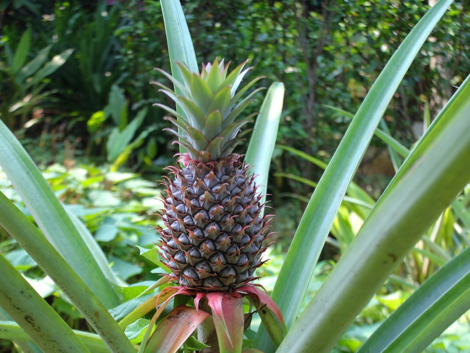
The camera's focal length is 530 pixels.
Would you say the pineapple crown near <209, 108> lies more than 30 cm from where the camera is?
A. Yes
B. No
A

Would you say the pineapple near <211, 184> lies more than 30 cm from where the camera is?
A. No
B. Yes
B

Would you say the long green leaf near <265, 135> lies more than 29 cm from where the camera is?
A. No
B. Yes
B

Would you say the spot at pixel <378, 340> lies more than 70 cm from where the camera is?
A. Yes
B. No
B

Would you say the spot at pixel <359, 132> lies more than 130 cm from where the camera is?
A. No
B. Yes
A

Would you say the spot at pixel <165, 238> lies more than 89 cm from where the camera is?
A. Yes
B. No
B

